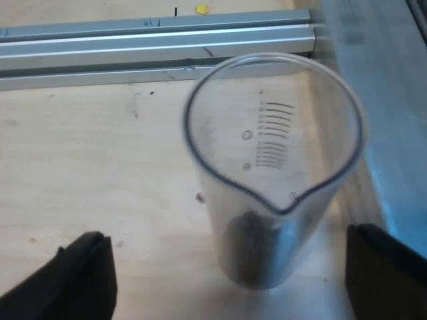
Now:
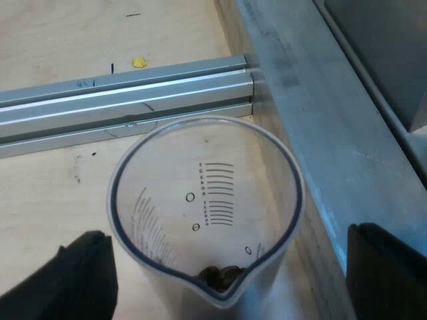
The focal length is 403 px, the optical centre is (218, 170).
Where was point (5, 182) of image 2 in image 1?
[69, 109]
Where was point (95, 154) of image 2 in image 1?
[153, 93]
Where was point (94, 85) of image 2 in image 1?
[159, 25]
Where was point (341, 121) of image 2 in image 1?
[402, 83]
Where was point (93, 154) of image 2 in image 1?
[151, 93]
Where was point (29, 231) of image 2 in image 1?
[88, 156]
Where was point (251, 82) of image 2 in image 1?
[313, 37]
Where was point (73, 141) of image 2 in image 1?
[133, 78]
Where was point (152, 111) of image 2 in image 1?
[211, 56]
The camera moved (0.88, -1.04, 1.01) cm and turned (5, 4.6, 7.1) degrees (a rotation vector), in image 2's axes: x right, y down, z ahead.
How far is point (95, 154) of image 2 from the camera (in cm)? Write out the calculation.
In image 1: (153, 93)
Lens distortion: small
Without the rotation = (153, 93) rotated by (-5, -4.6, -7.1) degrees = (113, 139)
Parallax in x = 113 − 95 = 18 px
Pixels from centre = 113 − 218 = -105 px
Depth = (focal length × move right − pixels from centre × move ahead) ÷ parallax = (403 × 0.88 − (-105) × 1.01) ÷ 18 = (354.64 − (-106.05)) ÷ 18 = 460.69 ÷ 18 = 25.6 cm
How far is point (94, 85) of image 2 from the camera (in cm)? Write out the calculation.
In image 1: (159, 25)
Lens distortion: small
Without the rotation = (159, 25) rotated by (-5, -4.6, -7.1) degrees = (112, 72)
Parallax in x = 112 − 94 = 18 px
Pixels from centre = 112 − 218 = -106 px
Depth = (focal length × move right − pixels from centre × move ahead) ÷ parallax = (403 × 0.88 − (-106) × 1.01) ÷ 18 = (354.64 − (-107.06)) ÷ 18 = 461.7 ÷ 18 = 25.6 cm
